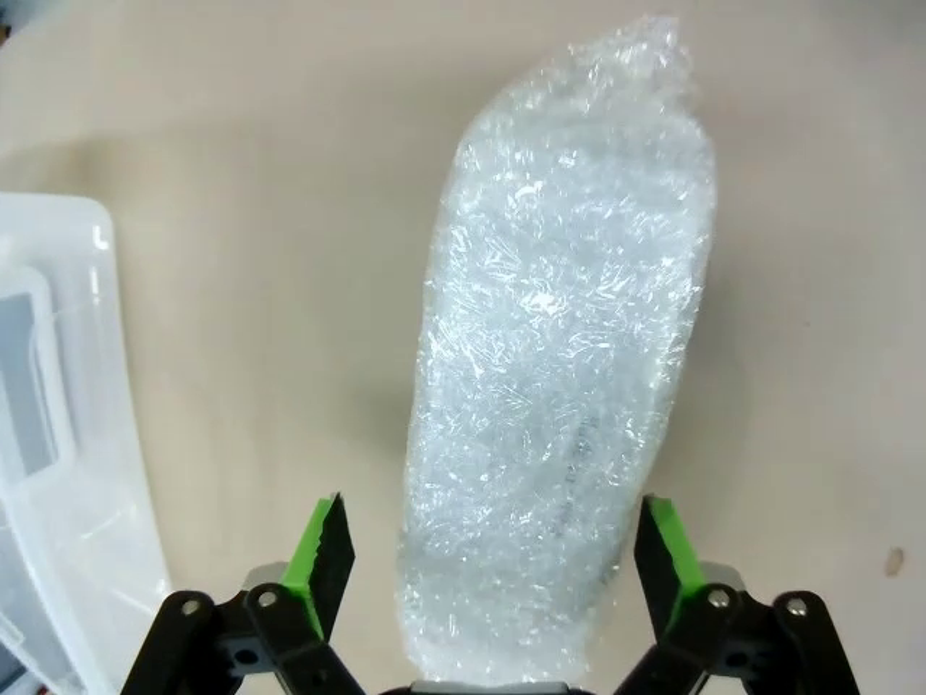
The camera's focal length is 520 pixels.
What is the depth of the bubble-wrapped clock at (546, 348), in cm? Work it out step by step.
Real size ≈ 5.2 cm
Endpoints: (423, 325), (678, 374)
Size in the image = √((678 - 423)² + (374 - 325)²) = 260 px
Distance from the camera = focal length · real size / size in the image = 520 · 5.2 / 260 = 10.4 cm
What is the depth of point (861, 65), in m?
0.12
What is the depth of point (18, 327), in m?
0.20
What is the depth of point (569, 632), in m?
0.12
